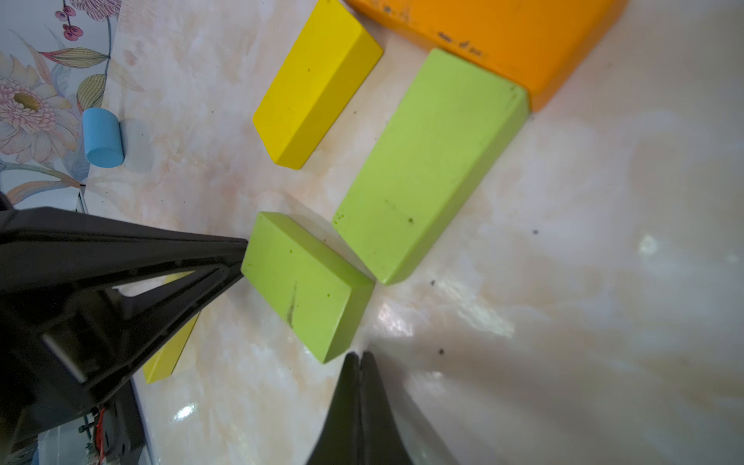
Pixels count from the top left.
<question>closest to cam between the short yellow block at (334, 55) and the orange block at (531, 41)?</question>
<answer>orange block</answer>
